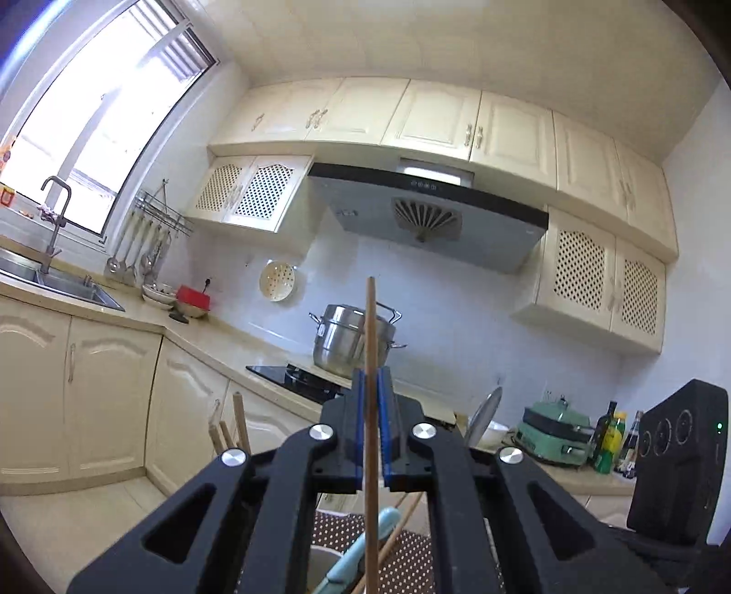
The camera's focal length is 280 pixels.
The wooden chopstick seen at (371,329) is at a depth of 6 inches.
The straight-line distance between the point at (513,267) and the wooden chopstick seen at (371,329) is 47 inches.
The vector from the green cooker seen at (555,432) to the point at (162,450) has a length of 58 inches.
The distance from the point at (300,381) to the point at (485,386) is 31 inches.
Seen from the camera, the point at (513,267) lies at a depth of 44 inches.
